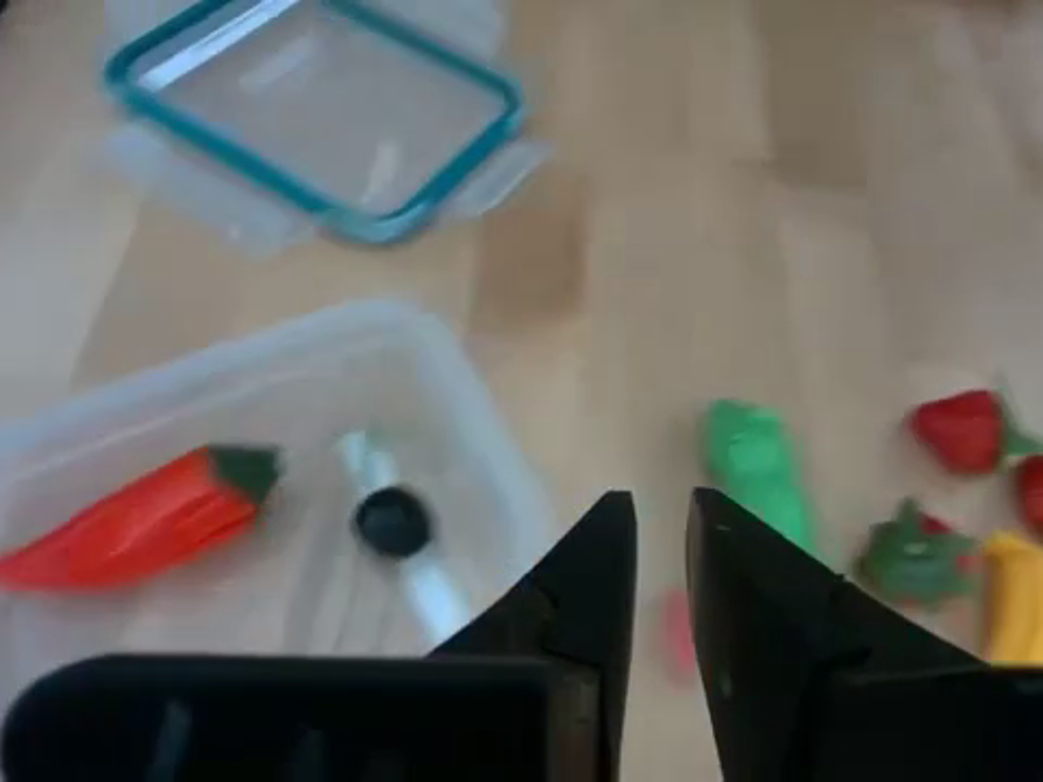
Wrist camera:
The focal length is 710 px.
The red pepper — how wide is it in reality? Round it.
3 centimeters
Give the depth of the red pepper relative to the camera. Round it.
21 centimeters
